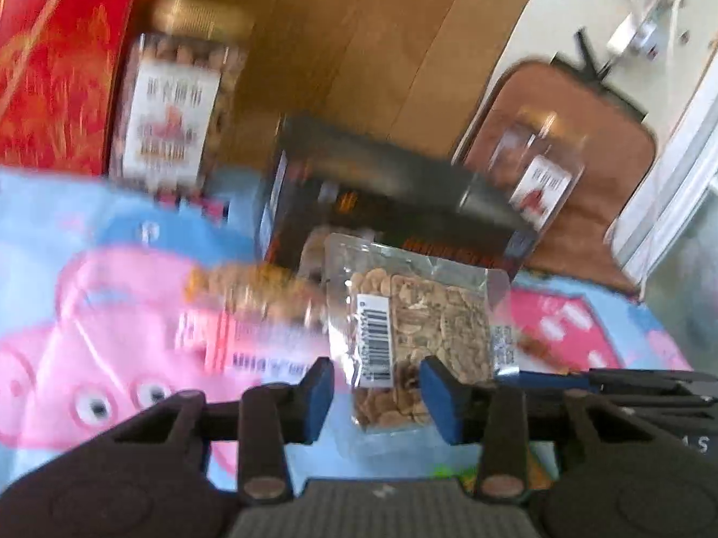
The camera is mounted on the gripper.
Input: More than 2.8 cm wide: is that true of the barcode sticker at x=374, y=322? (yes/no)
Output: no
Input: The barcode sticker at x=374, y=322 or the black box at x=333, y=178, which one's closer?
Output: the barcode sticker
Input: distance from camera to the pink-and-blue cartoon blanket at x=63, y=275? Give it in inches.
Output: about 7.1 in
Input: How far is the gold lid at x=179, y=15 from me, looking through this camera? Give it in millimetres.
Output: about 212 mm
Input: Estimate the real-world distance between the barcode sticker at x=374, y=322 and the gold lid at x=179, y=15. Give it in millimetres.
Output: about 249 mm
